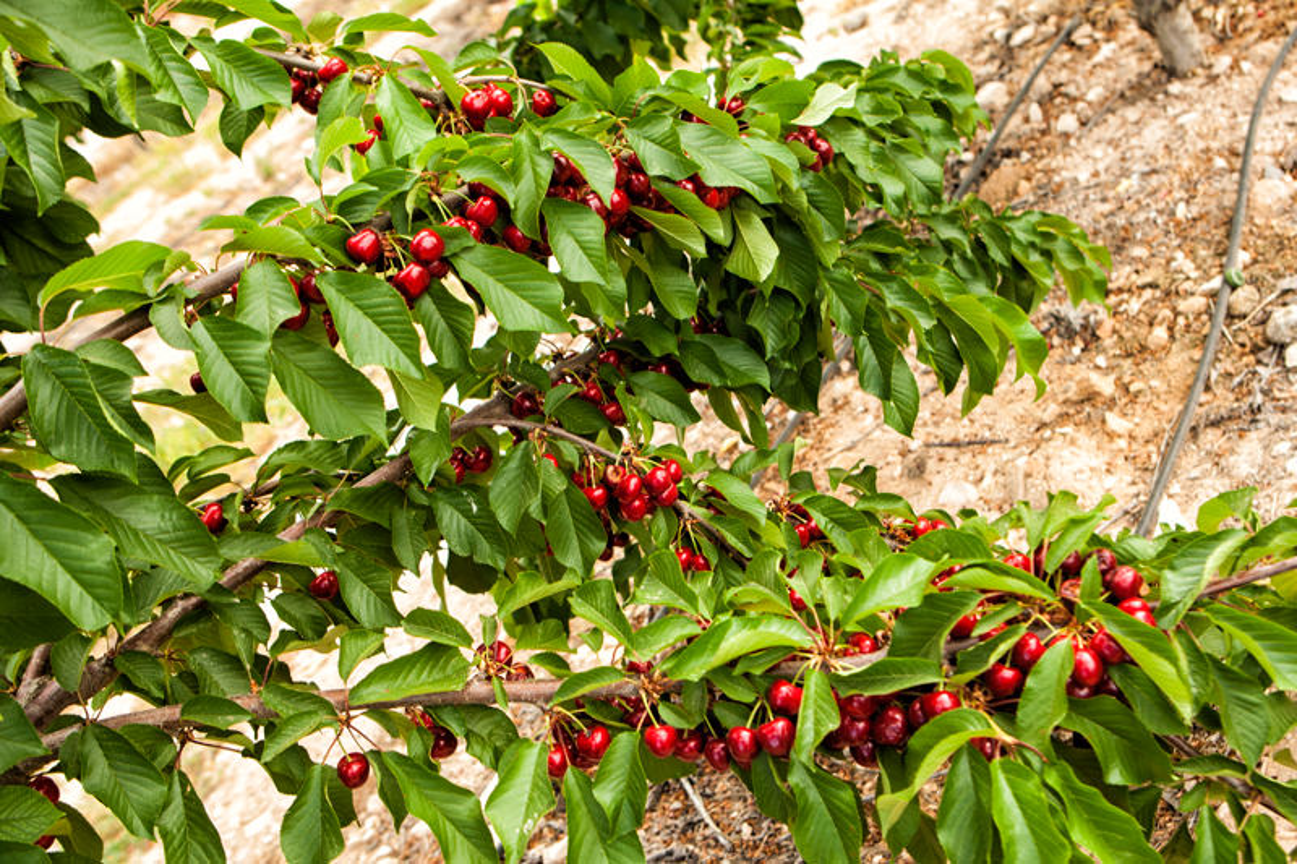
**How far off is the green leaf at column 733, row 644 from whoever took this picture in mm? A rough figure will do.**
approximately 952 millimeters

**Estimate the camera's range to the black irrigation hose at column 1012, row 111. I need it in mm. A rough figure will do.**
approximately 2537 millimeters

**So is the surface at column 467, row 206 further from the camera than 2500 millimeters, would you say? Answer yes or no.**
no

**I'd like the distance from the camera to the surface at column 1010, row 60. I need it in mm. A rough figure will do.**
approximately 2754 millimeters

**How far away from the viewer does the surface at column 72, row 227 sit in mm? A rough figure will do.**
approximately 1180 millimeters

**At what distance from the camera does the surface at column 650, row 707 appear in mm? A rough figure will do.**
approximately 1040 millimeters

